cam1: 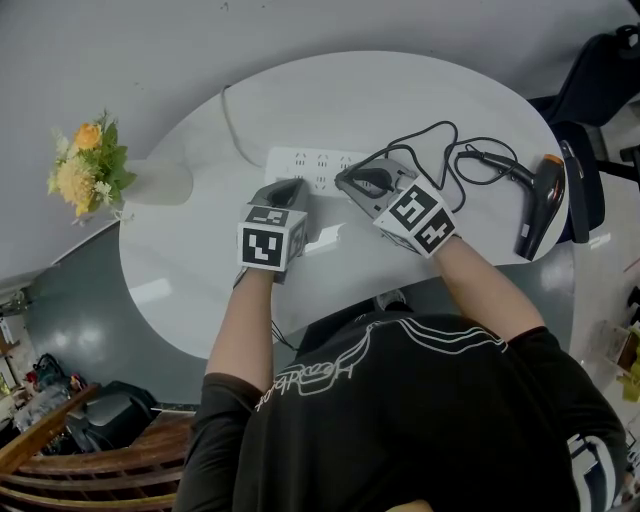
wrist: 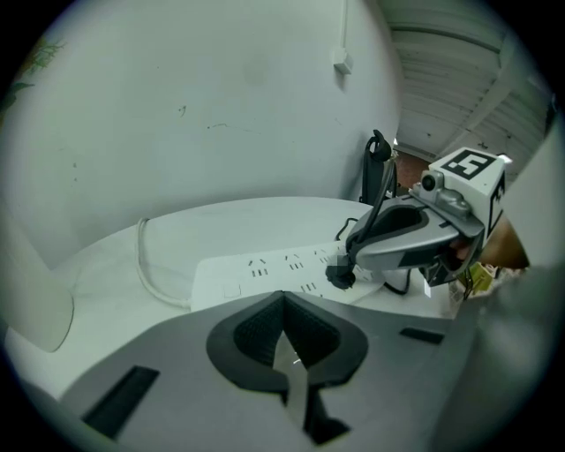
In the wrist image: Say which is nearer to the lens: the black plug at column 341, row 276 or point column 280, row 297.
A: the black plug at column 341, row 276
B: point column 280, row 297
B: point column 280, row 297

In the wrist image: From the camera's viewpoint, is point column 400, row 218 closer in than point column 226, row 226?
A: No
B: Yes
B: Yes

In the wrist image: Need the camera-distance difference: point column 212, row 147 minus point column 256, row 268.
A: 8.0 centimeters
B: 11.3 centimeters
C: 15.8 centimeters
B: 11.3 centimeters

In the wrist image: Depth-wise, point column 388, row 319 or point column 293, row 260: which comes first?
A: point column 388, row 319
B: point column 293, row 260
A: point column 388, row 319

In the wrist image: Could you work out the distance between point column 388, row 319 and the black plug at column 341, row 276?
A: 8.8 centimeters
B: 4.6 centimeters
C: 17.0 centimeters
A: 8.8 centimeters

